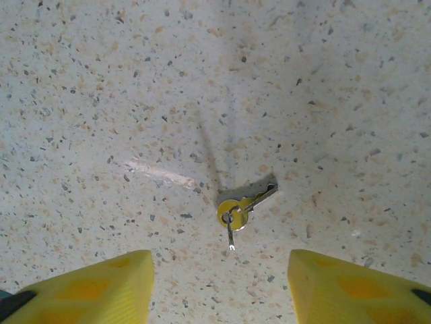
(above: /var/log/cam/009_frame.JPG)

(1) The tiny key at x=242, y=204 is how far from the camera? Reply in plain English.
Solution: The tiny key at x=242, y=204 lies at roughly 114 mm from the camera.
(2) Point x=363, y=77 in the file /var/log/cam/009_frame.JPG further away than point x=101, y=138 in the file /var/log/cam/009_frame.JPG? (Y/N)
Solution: N
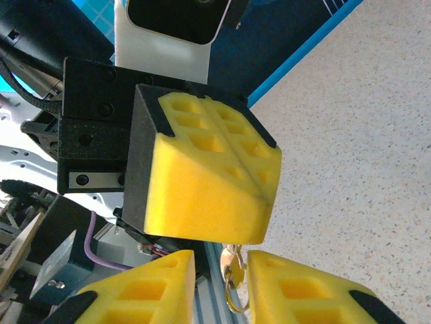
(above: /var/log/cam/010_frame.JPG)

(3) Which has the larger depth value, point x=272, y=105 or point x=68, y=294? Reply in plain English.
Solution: From the camera's viewpoint, the farther of point x=272, y=105 and point x=68, y=294 is point x=68, y=294.
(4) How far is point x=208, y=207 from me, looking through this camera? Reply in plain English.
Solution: The depth of point x=208, y=207 is 76 mm.
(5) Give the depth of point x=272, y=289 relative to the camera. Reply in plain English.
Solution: The z-distance from the camera to point x=272, y=289 is 65 mm.
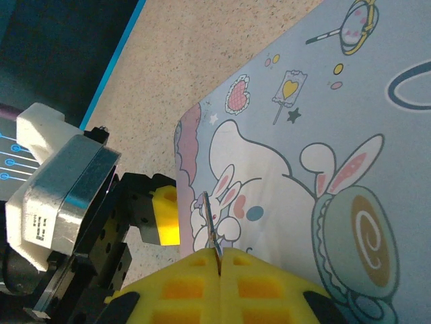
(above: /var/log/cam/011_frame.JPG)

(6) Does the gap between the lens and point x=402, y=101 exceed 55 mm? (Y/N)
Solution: Y
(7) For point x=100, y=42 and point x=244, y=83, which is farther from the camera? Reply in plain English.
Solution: Of point x=100, y=42 and point x=244, y=83, the more remote from the camera is point x=100, y=42.
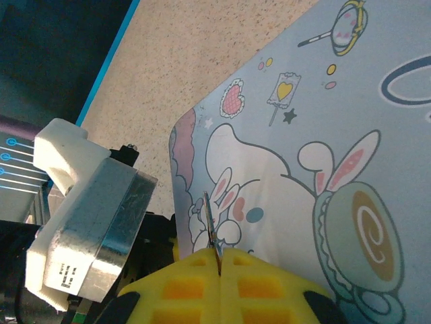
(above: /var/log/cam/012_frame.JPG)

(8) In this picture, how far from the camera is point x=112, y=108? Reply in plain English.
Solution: The estimated depth of point x=112, y=108 from the camera is 441 mm.
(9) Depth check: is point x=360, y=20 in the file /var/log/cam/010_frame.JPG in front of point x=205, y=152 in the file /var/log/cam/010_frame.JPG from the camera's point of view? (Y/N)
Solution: N
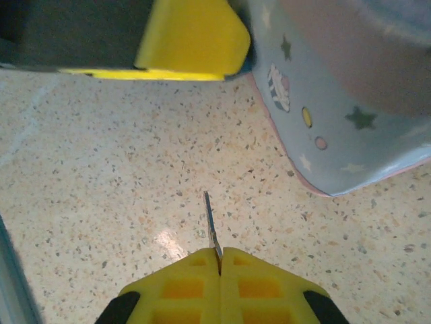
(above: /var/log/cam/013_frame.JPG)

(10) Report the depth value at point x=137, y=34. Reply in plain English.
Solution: The distance from the camera to point x=137, y=34 is 74 mm.
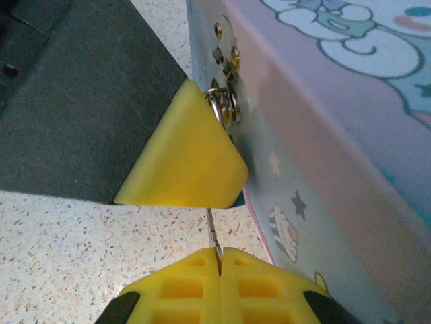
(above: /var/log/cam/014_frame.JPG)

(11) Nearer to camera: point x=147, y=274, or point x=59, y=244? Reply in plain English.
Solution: Between point x=147, y=274 and point x=59, y=244, the one that comes first in depth is point x=147, y=274.
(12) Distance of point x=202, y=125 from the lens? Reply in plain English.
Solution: Point x=202, y=125 is at a depth of 66 mm.
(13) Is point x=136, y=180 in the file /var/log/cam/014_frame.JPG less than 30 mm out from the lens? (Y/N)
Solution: N
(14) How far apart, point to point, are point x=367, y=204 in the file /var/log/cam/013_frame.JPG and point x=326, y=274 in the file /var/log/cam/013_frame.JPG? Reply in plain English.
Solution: The distance separating point x=367, y=204 in the file /var/log/cam/013_frame.JPG and point x=326, y=274 in the file /var/log/cam/013_frame.JPG is roughly 39 mm.
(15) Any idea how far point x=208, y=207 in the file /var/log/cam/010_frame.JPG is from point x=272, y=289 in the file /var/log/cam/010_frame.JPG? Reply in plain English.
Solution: The vector from point x=208, y=207 in the file /var/log/cam/010_frame.JPG to point x=272, y=289 in the file /var/log/cam/010_frame.JPG has a length of 27 mm.
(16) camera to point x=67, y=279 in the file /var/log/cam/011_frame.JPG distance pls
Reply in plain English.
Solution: The estimated depth of point x=67, y=279 in the file /var/log/cam/011_frame.JPG from the camera is 144 mm.
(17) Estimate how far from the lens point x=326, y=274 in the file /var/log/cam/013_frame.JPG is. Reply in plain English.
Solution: Seen from the camera, point x=326, y=274 in the file /var/log/cam/013_frame.JPG lies at a depth of 126 mm.
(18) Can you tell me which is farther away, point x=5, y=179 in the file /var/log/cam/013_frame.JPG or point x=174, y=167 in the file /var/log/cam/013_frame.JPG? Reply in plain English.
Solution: Of point x=5, y=179 in the file /var/log/cam/013_frame.JPG and point x=174, y=167 in the file /var/log/cam/013_frame.JPG, the more remote from the camera is point x=5, y=179 in the file /var/log/cam/013_frame.JPG.
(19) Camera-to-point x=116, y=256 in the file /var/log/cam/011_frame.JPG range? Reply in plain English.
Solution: From where the picture was taken, point x=116, y=256 in the file /var/log/cam/011_frame.JPG is about 186 mm away.
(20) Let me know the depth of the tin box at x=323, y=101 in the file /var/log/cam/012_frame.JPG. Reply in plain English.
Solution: The tin box at x=323, y=101 in the file /var/log/cam/012_frame.JPG appears at a camera distance of 95 mm.
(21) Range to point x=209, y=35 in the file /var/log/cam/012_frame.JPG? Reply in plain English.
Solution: Point x=209, y=35 in the file /var/log/cam/012_frame.JPG appears at a camera distance of 296 mm.
